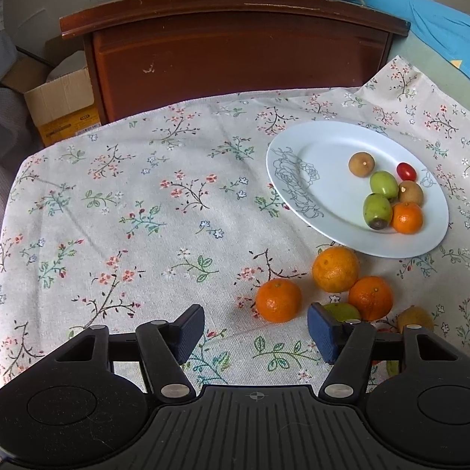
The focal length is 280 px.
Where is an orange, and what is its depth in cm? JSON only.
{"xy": [335, 270], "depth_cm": 18.7}
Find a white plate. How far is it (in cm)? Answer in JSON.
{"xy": [308, 158], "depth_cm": 28.8}
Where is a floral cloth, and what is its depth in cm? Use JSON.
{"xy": [148, 215], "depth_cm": 23.1}
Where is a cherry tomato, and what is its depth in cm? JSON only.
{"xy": [405, 172], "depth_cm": 27.7}
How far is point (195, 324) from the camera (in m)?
0.126
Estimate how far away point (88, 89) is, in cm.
34.1
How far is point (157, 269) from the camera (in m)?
0.202
